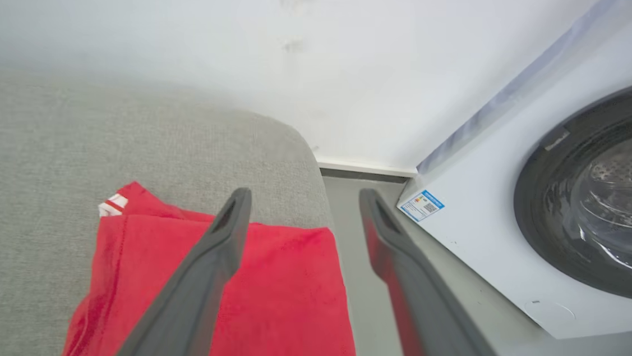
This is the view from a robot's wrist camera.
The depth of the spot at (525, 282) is 71.4 cm.
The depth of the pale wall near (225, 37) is 43.8 cm.
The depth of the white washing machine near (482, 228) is 68.6 cm.
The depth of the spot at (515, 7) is 46.4 cm.
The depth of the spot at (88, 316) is 17.2 cm.
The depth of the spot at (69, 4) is 35.7 cm.
